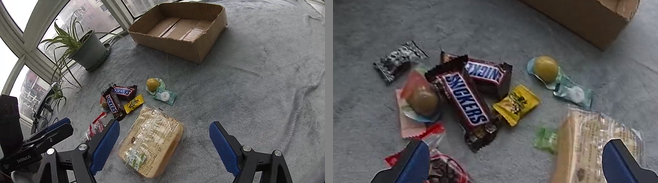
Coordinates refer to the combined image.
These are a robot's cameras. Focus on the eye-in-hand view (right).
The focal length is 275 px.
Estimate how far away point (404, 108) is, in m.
0.219
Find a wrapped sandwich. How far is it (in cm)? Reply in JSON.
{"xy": [589, 182], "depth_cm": 20.5}
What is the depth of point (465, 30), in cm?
30.5
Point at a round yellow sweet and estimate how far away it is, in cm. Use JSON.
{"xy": [545, 68], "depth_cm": 28.9}
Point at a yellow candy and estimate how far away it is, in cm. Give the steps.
Position in the image: (516, 104)
Opposite edges: (507, 95), (525, 115)
Span in the image = √((525 - 507)² + (115 - 95)²) = 27 px
Real span ≈ 2.6 cm
Distance from the camera = focal length × real span / span in the image = 275 × 2.6 / 27 = 26.5 cm
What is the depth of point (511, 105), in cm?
25.8
